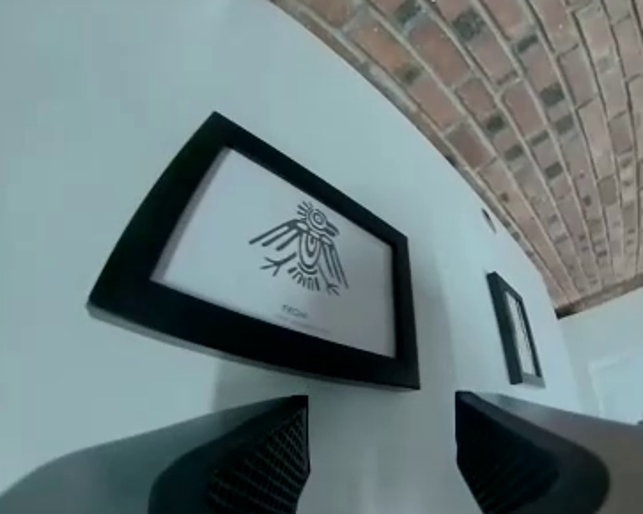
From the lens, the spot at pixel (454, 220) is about 33.2 cm away.
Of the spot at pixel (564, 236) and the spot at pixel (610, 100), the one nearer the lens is the spot at pixel (610, 100).
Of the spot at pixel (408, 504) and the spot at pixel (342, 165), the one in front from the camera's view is the spot at pixel (408, 504).
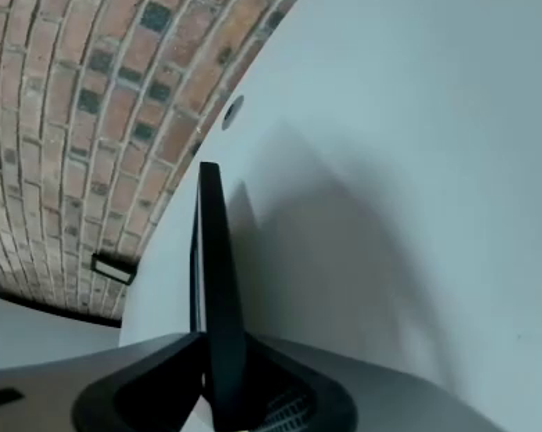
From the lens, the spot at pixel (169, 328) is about 22.1 cm away.
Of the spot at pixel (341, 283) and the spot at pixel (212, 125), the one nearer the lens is the spot at pixel (341, 283).
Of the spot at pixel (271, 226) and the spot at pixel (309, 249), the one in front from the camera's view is the spot at pixel (309, 249).
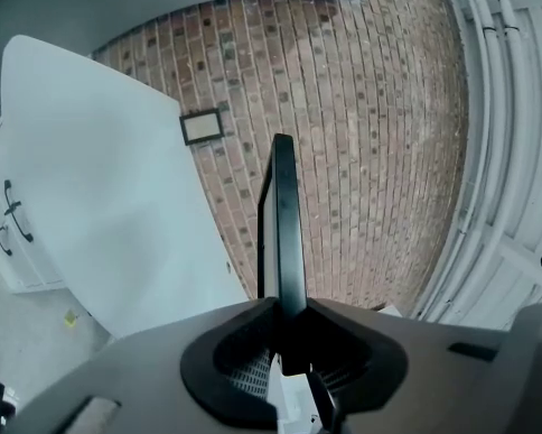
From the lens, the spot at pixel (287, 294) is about 10.0 cm away.
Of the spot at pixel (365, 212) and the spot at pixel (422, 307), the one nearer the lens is the spot at pixel (365, 212).
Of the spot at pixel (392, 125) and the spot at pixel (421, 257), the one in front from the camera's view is the spot at pixel (392, 125).
